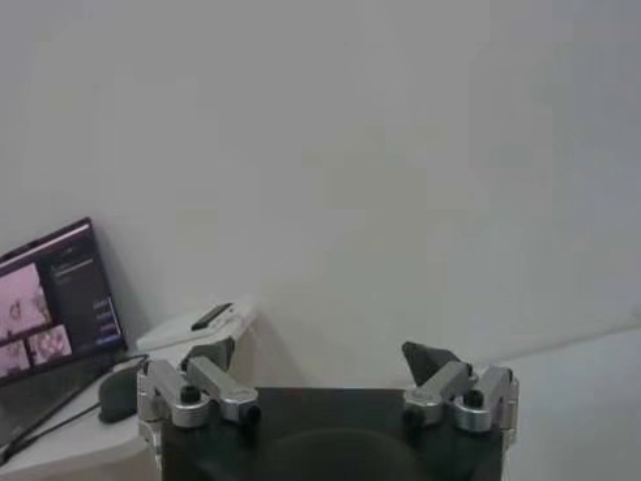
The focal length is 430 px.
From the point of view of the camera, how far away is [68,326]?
79.3cm

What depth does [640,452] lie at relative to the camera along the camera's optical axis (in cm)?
43.0

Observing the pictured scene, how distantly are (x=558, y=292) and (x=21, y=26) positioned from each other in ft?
3.219

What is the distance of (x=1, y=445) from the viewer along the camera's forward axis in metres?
0.514

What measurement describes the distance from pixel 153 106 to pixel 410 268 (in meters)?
0.497

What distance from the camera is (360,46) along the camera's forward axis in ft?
2.038

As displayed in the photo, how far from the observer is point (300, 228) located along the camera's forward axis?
2.276 ft

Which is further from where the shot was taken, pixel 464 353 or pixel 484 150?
pixel 464 353

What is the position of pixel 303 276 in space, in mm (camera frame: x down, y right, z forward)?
(59, -29, 709)

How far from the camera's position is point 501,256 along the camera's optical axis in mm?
639

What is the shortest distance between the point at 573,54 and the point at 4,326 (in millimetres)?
1091

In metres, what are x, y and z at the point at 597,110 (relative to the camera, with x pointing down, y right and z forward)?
(-0.171, 0.365, 0.577)

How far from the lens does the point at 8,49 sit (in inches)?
29.11

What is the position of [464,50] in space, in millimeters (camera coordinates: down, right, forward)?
(-261, 197, 596)

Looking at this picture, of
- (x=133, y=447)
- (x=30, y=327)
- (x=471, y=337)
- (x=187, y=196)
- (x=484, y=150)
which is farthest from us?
(x=30, y=327)

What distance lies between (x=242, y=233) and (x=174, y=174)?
0.507 feet

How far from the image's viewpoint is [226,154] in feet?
2.284

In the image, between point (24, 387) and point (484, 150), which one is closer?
point (484, 150)

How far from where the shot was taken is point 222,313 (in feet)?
2.256

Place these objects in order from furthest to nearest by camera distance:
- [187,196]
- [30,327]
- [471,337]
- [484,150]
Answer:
1. [30,327]
2. [187,196]
3. [471,337]
4. [484,150]

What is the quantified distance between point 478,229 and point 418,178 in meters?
0.115

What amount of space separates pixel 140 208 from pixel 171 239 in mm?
80
